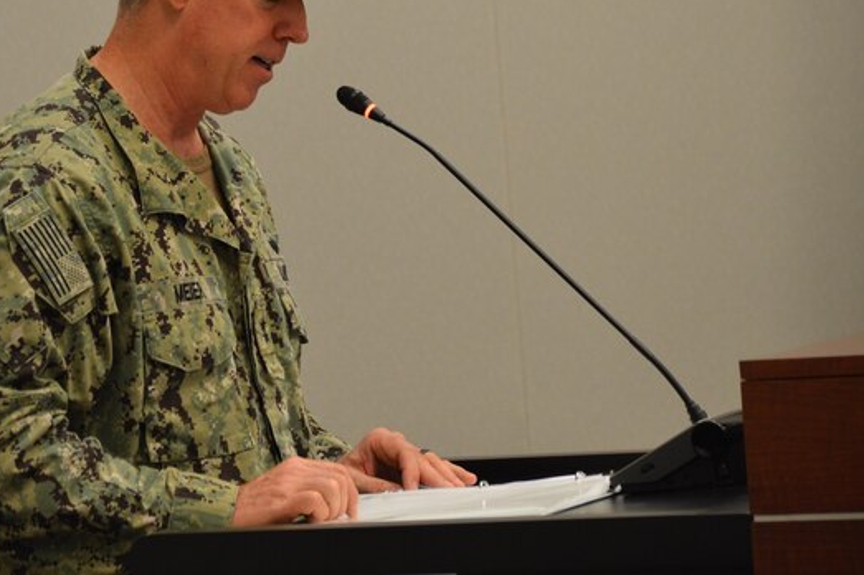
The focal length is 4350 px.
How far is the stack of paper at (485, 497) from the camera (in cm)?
384.8
